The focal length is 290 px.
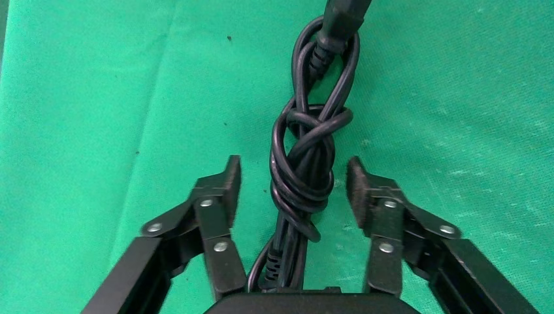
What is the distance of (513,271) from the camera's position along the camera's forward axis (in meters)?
0.161

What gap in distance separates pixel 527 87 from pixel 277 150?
0.134m

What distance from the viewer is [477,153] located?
157 mm

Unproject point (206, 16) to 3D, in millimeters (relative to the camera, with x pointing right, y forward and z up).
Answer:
(-47, 186, 95)

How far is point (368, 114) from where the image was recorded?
16.8 cm

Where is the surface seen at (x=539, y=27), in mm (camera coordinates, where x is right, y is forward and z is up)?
(131, 142, 67)

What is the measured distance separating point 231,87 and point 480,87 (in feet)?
0.477

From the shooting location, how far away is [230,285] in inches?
3.20

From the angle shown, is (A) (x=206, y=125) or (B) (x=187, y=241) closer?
(B) (x=187, y=241)

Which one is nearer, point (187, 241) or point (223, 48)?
point (187, 241)

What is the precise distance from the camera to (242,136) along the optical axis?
193mm

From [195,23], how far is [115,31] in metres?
0.065

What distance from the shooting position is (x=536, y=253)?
6.18 inches

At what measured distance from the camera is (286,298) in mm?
72

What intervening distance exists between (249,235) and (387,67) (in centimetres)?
14.1

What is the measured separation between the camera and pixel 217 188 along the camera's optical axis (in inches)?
5.22
